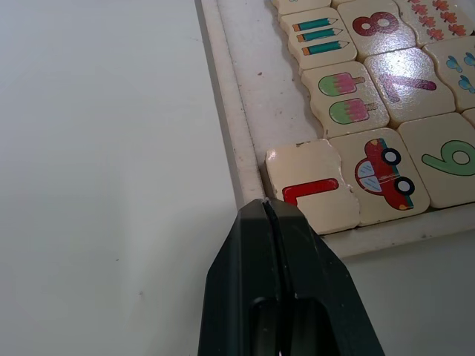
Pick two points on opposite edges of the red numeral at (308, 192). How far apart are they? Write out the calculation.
True size ≈ 2.1 cm
Edge pixels: (283, 198), (338, 186)
Size in the image = √((338 − 283)² + (198 − 186)²) = 56 px
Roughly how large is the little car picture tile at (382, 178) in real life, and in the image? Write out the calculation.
True size ≈ 3.6 cm
Edge pixels: (365, 131), (397, 218)
Size in the image = √((397 − 365)² + (218 − 131)²) = 93 px
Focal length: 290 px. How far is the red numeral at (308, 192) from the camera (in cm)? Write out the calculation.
Distance = focal length × true size / size in the image = 290 × 2.1 / 56 = 10.9 cm
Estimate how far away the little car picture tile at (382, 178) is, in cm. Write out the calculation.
Distance = focal length × true size / size in the image = 290 × 3.6 / 93 = 11.2 cm
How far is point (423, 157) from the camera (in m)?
0.11
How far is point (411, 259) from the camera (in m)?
0.10
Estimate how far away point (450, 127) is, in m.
0.11
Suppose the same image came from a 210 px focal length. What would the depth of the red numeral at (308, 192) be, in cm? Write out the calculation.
Distance = focal length × true size / size in the image = 210 × 2.1 / 56 = 7.9 cm
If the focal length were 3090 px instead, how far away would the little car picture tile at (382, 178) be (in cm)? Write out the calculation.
Distance = focal length × true size / size in the image = 3090 × 3.6 / 93 = 119.6 cm
